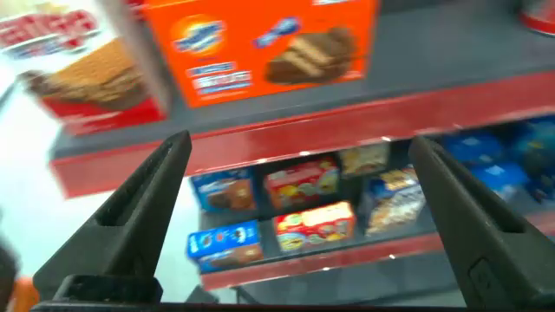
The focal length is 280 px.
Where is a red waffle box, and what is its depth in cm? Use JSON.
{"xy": [74, 43], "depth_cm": 22.1}
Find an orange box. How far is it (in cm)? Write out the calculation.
Location: (249, 48)
Opposite edges: (165, 53), (368, 53)
Span in pixels = 368 − 165 = 203 px
Physical span ≈ 19.1 cm
Distance = focal length × physical span / span in pixels = 280 × 19.1 / 203 = 26.3 cm
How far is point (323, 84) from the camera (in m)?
0.305
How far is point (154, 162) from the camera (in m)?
0.103
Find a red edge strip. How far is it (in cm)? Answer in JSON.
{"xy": [417, 245], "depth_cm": 63.5}
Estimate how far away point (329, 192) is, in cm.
69.1
